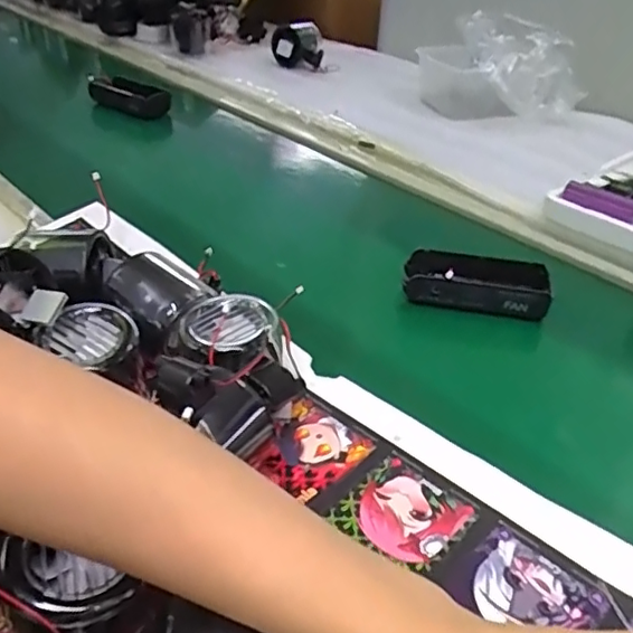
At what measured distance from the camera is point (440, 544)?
306 mm

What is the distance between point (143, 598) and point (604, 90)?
50.14 inches

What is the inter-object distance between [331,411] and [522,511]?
0.118 m

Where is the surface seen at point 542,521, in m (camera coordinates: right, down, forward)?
(0.111, 0.100, 0.313)

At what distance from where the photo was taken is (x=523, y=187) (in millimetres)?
721

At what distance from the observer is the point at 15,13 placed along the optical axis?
143.8 cm

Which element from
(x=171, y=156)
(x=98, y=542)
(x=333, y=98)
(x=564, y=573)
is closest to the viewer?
(x=98, y=542)

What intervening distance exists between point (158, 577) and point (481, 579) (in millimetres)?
159

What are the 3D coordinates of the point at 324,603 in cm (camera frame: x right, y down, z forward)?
(0.2, 8.5, 18.9)

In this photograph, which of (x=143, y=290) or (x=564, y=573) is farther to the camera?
(x=143, y=290)

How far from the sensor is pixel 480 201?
1.981 feet

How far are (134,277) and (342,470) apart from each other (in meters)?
0.172

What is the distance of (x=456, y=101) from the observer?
0.791 meters

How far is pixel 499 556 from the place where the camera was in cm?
29.9

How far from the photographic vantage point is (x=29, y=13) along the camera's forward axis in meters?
1.373

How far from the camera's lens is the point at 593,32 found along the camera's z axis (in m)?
1.125

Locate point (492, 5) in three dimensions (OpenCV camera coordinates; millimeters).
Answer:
(280, -495, 1012)

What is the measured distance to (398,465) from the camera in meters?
0.343

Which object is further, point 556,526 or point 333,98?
point 333,98

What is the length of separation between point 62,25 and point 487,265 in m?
1.030

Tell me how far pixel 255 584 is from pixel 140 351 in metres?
0.200

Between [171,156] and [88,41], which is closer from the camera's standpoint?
[171,156]

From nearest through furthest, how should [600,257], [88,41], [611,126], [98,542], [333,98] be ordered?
[98,542], [600,257], [611,126], [333,98], [88,41]
